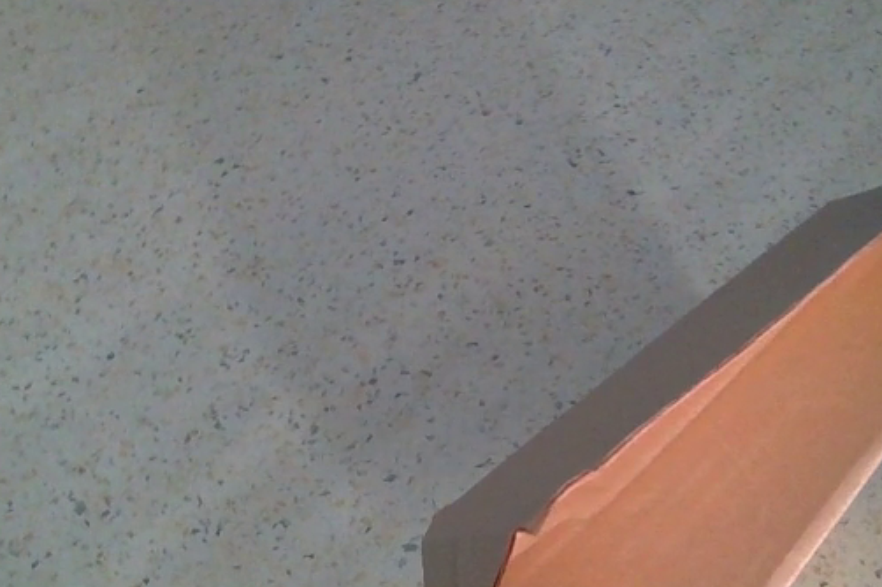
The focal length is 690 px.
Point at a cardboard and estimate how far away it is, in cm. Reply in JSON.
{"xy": [670, 505], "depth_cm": 14.0}
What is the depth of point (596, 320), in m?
0.28
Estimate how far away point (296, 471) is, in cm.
24.8
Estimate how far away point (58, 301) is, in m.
0.28
